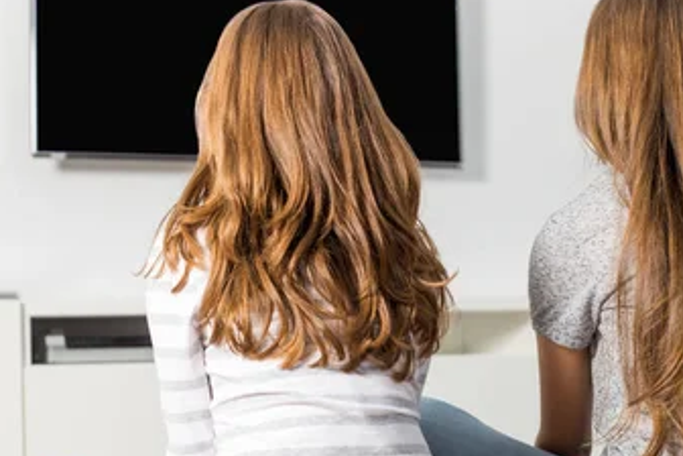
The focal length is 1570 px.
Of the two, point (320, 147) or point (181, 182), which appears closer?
point (320, 147)

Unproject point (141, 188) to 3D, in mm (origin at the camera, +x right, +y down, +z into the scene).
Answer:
(-520, -103, 4081)

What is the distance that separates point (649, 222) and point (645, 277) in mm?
70

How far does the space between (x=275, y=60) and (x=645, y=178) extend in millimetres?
514

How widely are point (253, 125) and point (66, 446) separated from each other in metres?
1.93

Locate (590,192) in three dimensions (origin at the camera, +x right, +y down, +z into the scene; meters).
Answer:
(0.34, -0.05, 2.13)

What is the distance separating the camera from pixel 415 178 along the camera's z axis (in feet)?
6.28

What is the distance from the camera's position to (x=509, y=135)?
14.9ft

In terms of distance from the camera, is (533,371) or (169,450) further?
(533,371)

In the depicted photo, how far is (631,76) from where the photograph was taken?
2077 mm

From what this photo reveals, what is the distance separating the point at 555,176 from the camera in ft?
15.0

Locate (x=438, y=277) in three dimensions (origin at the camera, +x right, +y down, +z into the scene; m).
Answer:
(0.12, 0.06, 1.90)

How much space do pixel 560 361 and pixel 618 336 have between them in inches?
5.3

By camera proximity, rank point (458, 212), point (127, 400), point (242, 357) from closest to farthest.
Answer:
1. point (242, 357)
2. point (127, 400)
3. point (458, 212)

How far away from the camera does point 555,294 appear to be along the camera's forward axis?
6.95 ft

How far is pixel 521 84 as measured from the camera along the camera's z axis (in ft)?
15.0

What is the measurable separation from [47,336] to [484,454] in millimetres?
1708

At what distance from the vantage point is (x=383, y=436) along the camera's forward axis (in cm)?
182

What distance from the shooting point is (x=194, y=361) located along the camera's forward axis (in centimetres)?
182

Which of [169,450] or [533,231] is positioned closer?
[169,450]

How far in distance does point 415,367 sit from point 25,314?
188cm

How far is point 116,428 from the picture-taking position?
12.0ft

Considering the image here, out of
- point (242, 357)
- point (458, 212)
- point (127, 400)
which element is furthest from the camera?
point (458, 212)
